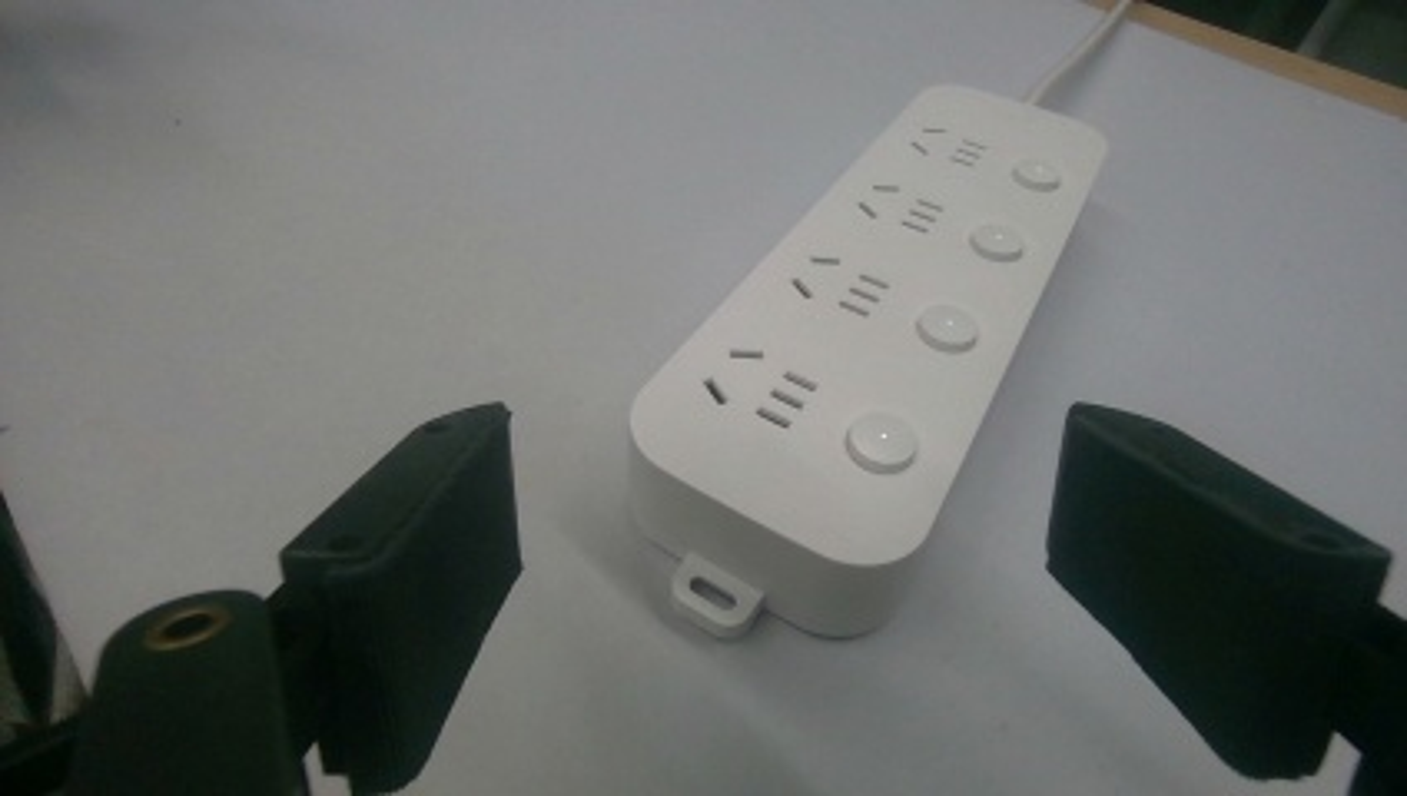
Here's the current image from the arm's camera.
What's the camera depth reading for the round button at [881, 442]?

0.150 m

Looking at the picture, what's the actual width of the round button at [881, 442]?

0.015 m

